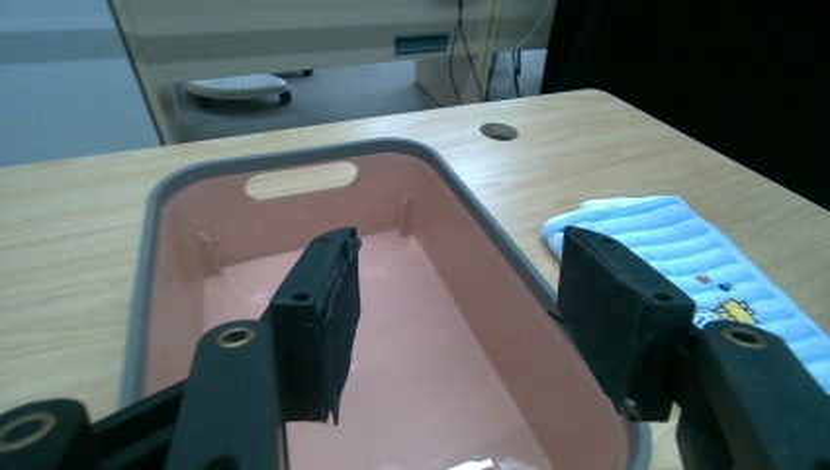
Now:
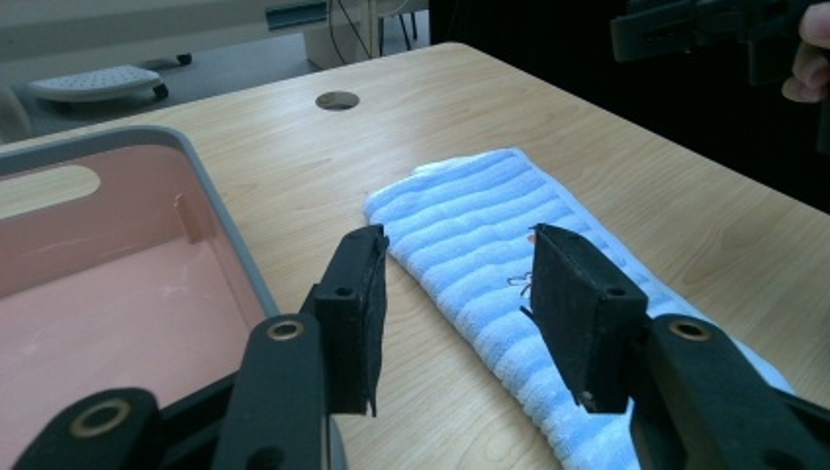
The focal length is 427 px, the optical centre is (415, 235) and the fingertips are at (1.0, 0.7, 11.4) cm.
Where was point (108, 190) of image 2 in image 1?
[358, 185]
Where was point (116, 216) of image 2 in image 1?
[356, 205]
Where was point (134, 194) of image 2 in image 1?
[374, 190]
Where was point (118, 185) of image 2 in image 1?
[367, 181]
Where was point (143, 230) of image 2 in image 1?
[369, 219]
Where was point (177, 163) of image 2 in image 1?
[421, 170]
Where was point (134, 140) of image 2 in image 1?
[390, 148]
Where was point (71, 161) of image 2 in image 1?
[346, 159]
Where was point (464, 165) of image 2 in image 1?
[632, 205]
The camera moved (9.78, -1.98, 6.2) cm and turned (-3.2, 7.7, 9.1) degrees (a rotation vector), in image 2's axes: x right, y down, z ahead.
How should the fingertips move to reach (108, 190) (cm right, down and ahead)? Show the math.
Same point in image 1: (358, 185)
Lens distortion: small
Without the rotation = (358, 185) rotated by (3.2, -7.7, -9.1) degrees = (288, 174)
Parallax in x = 288 - 108 = 180 px
Pixels from centre = 288 - 415 = -127 px
Depth = (focal length * move right - pixels from centre * move ahead) / parallax = (427 * 9.78 - (-127) * 6.2) / 180 = (4176.06 - (-787.4)) / 180 = 4963.46 / 180 = 27.6 cm
Right of the camera ~ -20.1 cm
Down from the camera ~ -2.9 cm
From the fingertips = (right, down, depth) - fingertips = (-20.1, -2.9, 27.6) - (1.0, 0.7, 11.4) = (-21.1, -3.6, 16.2) cm
Is that point where the fingertips would close? no
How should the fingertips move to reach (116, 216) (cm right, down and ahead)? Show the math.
Same point in image 1: (356, 205)
Lens distortion: small
Without the rotation = (356, 205) rotated by (3.2, -7.7, -9.1) degrees = (290, 194)
Parallax in x = 290 - 116 = 174 px
Pixels from centre = 290 - 415 = -125 px
Depth = (focal length * move right - pixels from centre * move ahead) / parallax = (427 * 9.78 - (-125) * 6.2) / 174 = (4176.06 - (-775)) / 174 = 4951.06 / 174 = 28.5 cm
Right of the camera ~ -20.2 cm
Down from the camera ~ -1.3 cm
From the fingertips = (right, down, depth) - fingertips = (-20.2, -1.3, 28.5) - (1.0, 0.7, 11.4) = (-21.2, -2.0, 17.1) cm
Is that point where the fingertips would close? no
